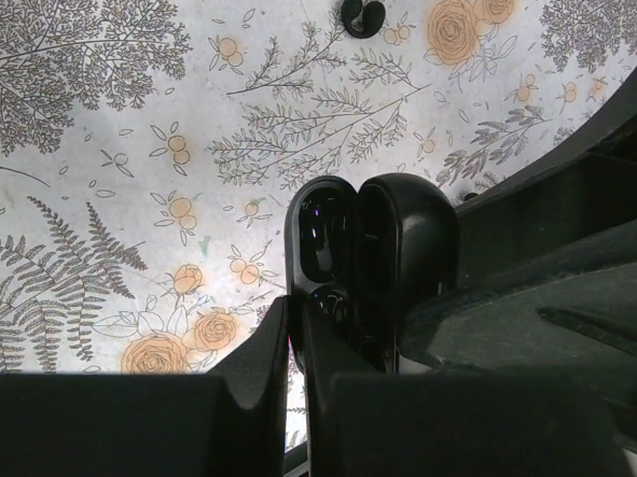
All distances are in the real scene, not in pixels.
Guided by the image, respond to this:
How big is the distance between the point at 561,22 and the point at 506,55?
0.055m

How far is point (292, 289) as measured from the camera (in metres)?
0.137

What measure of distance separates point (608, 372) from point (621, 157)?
0.067m

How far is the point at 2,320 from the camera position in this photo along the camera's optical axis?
0.805ft

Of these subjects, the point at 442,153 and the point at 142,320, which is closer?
the point at 142,320

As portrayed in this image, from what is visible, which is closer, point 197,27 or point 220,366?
point 220,366

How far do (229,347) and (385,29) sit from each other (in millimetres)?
227

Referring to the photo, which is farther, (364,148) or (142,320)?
(364,148)

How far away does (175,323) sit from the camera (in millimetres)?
283

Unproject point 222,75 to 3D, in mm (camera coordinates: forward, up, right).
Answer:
(262, 92, -55)

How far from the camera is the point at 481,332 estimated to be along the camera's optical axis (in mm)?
114

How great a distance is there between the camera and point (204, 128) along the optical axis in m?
0.265

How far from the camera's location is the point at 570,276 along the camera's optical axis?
0.104 meters

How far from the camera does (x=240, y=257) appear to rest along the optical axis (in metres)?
0.290

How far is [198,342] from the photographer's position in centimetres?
29.2

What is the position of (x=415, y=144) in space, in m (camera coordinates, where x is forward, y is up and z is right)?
(0.321, 0.064, 0.066)

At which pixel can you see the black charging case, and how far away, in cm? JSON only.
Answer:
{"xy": [371, 248], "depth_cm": 12.7}

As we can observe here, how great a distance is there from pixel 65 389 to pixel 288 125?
0.863 ft
